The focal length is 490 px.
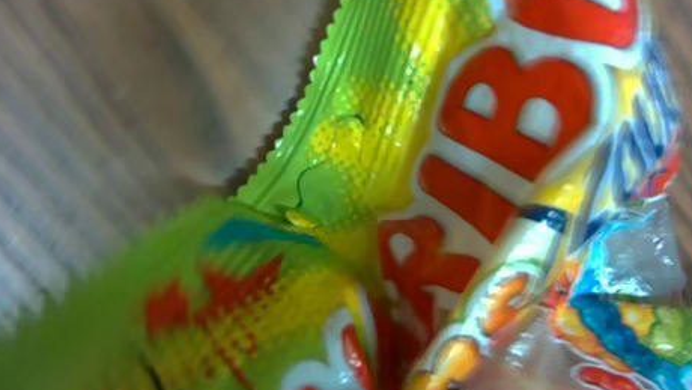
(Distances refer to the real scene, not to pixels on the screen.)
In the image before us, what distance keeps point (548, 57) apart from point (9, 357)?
11.3 centimetres

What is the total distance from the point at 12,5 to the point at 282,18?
0.047 metres

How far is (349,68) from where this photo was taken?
3.80 inches

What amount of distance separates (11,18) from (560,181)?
0.322 feet

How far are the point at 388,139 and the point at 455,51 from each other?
0.066 ft

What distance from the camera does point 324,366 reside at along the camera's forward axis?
7.0 cm

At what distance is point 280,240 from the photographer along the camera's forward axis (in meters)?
0.090

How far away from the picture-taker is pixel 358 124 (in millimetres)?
95

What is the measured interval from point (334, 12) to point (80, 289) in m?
0.074

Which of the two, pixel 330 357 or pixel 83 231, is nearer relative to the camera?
pixel 330 357

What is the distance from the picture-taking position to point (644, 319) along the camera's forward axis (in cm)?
10.6

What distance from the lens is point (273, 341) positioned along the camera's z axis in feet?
0.244

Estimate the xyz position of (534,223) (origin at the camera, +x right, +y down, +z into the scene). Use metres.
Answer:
(0.030, 0.004, 0.077)

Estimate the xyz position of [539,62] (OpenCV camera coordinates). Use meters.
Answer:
(0.033, -0.023, 0.082)

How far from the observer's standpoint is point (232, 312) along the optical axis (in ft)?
0.264

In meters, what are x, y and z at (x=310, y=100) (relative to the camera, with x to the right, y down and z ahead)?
(-0.007, -0.019, 0.098)

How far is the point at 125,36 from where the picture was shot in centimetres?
9.0

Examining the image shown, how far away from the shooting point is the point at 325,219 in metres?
0.094

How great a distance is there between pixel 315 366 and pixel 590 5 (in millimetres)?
74

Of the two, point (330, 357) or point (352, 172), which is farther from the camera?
point (352, 172)
